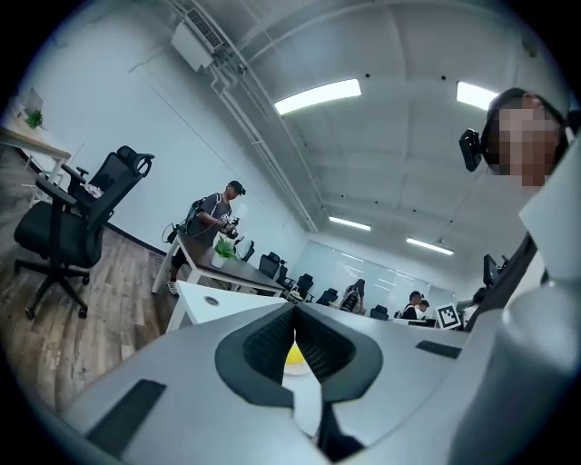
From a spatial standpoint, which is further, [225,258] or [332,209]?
[332,209]

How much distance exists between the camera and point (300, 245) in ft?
17.918

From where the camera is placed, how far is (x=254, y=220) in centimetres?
347.5

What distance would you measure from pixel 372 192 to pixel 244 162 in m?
3.385

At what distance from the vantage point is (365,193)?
3.617 meters

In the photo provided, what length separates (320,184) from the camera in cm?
435.9

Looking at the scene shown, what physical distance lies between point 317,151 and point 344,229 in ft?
9.489

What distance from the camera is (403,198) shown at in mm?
2916

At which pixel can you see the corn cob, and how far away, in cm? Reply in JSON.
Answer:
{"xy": [293, 355], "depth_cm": 34.9}

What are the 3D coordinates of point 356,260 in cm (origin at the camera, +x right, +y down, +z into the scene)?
(207.3, 85.4, 423.5)

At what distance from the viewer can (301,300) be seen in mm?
3520

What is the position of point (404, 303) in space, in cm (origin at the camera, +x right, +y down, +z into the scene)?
(314.5, 197.0, 300.7)

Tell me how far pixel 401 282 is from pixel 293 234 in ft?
12.609

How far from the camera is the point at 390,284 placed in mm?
3423

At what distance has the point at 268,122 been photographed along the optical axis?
2.376 m

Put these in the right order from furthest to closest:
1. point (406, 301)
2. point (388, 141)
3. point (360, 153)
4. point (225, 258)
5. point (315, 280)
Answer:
1. point (315, 280)
2. point (406, 301)
3. point (360, 153)
4. point (388, 141)
5. point (225, 258)

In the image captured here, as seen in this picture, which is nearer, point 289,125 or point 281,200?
point 289,125

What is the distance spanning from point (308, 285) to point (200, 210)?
3787 millimetres
